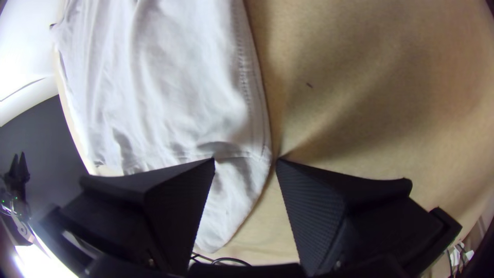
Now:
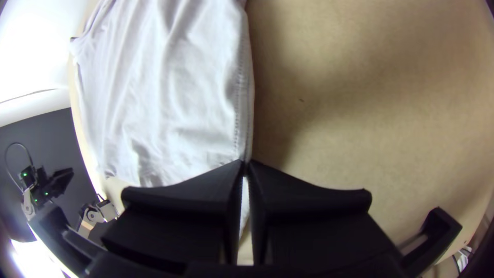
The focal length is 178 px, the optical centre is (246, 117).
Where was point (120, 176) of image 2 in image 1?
[109, 165]
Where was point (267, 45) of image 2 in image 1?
[262, 9]
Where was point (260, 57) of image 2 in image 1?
[252, 26]
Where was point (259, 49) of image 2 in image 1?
[251, 15]
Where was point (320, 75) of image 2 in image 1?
[336, 54]
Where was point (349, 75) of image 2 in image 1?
[374, 57]
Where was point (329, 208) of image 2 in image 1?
on the gripper
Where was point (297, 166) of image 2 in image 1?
hidden
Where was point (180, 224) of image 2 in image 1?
on the gripper
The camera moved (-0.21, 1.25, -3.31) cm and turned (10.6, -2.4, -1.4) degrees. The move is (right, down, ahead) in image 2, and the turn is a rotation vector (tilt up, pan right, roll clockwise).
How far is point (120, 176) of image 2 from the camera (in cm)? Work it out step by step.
In image 1: (109, 165)
Lens distortion: too large to triangulate
Estimated depth ≈ 27.0 cm
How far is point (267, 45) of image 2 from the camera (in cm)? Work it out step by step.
In image 1: (262, 9)
Lens distortion: too large to triangulate
Estimated depth ≈ 12.3 cm
